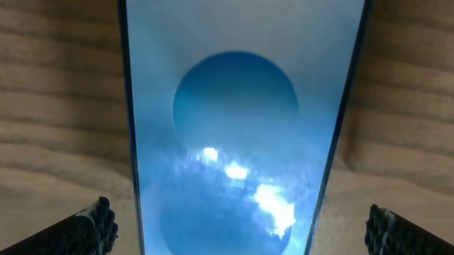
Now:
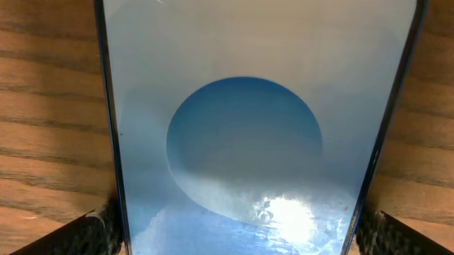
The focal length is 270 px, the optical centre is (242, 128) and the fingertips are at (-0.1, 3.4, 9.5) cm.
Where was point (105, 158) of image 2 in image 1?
[121, 125]
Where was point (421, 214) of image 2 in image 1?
[382, 171]
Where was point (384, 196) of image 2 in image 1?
[352, 156]
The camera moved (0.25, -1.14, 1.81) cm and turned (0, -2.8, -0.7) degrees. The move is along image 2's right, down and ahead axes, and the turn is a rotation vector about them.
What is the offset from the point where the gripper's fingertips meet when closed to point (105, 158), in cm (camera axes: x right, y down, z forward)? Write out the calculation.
Same point in image 1: (121, 125)
Lens distortion: small
Without the rotation = (121, 125) rotated by (0, 2.8, 0.7) degrees = (137, 124)
Shift in y = 124 - 158 = -34 px
Pixels from centre = 124 - 128 = -4 px
Depth = (focal length * move down - pixels from centre * move ahead) / shift = (270 * (-1.14) - (-4) * 1.81) / (-34) = (-307.8 - (-7.24)) / (-34) = -300.56 / (-34) = 8.8 cm
Right of the camera = (x - centre x) * depth / focal length = (105 - 242) * 8.8 / 270 = -4.5 cm
Down from the camera = (y - centre y) * depth / focal length = (158 - 128) * 8.8 / 270 = 1.0 cm
From the fingertips = (right, down, depth) - fingertips = (-4.5, 1.0, 8.8) - (-0.1, 3.4, 9.5) = (-4.4, -2.4, -0.7) cm
If I closed now, would that point be between the fingertips? no
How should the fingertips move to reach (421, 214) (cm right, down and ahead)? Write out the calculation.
Same point in image 1: (382, 171)
Lens distortion: small
Without the rotation = (382, 171) rotated by (0, 2.8, 0.7) degrees = (399, 174)
Shift in y = 174 - 214 = -40 px
Pixels from centre = 174 - 128 = 46 px
Depth = (focal length * move down - pixels from centre * move ahead) / shift = (270 * (-1.14) - 46 * 1.81) / (-40) = (-307.8 - 83.26) / (-40) = -391.06 / (-40) = 9.8 cm
Right of the camera = (x - centre x) * depth / focal length = (421 - 242) * 9.8 / 270 = 6.5 cm
Down from the camera = (y - centre y) * depth / focal length = (214 - 128) * 9.8 / 270 = 3.1 cm
From the fingertips = (right, down, depth) - fingertips = (6.5, 3.1, 9.8) - (-0.1, 3.4, 9.5) = (6.6, -0.3, 0.3) cm
If I closed now, would that point be between the fingertips? no
